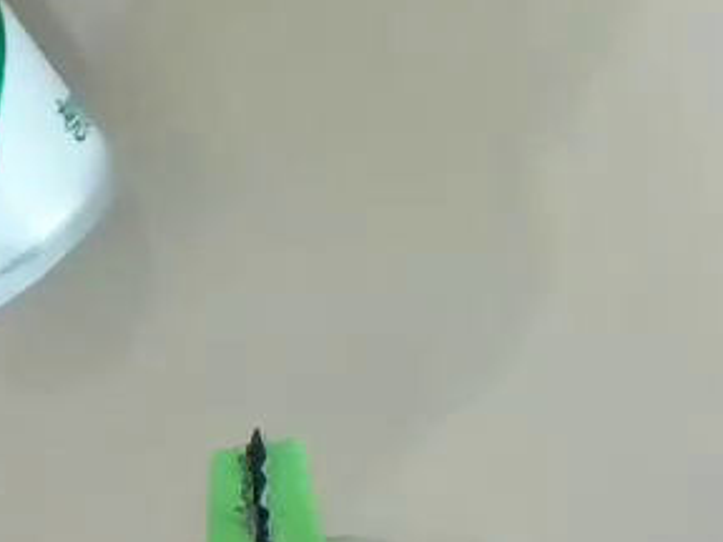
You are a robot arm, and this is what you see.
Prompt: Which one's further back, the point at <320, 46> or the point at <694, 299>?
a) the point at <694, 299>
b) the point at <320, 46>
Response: a

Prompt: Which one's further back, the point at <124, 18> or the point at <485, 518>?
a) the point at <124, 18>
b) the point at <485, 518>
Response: b

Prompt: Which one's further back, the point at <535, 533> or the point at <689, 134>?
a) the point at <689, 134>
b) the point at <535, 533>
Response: b

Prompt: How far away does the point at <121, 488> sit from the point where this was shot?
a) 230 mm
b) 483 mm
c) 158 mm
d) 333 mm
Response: a

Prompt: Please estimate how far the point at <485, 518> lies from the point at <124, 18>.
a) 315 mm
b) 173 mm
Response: b

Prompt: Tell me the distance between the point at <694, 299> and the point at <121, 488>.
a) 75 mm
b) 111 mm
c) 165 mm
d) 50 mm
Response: c

